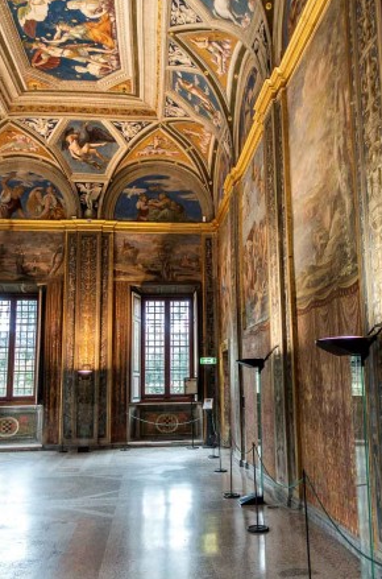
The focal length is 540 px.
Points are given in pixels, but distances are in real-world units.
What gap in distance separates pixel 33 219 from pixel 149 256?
3.91 meters

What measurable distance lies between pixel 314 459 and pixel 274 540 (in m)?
1.35

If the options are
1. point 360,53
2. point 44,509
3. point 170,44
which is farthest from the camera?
point 170,44

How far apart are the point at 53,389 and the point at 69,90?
29.1 feet

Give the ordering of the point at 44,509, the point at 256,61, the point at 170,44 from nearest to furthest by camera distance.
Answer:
the point at 44,509 → the point at 256,61 → the point at 170,44

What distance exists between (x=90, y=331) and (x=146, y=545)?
35.4 ft

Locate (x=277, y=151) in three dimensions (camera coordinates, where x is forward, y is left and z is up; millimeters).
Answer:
(9191, -1478, 2367)

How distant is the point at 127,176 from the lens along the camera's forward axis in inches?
709

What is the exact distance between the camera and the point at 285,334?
28.7 feet

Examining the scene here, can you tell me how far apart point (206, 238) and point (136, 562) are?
507 inches

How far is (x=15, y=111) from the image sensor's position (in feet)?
51.1

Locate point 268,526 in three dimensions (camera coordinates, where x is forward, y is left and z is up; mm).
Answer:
(7262, -1045, -3213)

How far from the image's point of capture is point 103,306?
56.3 feet

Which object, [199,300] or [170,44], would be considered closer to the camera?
[170,44]

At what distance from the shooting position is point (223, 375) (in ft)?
53.5

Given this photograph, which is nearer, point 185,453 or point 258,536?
point 258,536

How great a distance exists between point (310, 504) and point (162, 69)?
34.2 feet

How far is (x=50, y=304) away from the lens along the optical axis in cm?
1731

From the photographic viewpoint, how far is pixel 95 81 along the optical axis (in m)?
14.3

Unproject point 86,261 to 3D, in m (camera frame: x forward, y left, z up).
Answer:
(17.34, 3.34, 0.88)

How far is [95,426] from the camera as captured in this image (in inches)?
652

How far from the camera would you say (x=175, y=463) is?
1323cm
